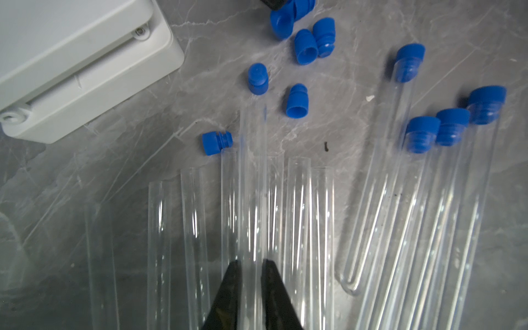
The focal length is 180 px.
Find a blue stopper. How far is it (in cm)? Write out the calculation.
Position in the image: (297, 99)
Edge pixels: (287, 100), (308, 101)
Size in pixels = √((308 - 287)² + (101 - 100)²) = 21 px
Actual size ≈ 1.5 cm
Distance from the camera = focal length × actual size / size in pixels = 180 × 1.5 / 21 = 12.9 cm
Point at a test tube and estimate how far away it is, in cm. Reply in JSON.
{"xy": [374, 201], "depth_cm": 12.8}
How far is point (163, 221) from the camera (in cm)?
14.0
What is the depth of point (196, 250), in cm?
13.5
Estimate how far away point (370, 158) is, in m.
0.13
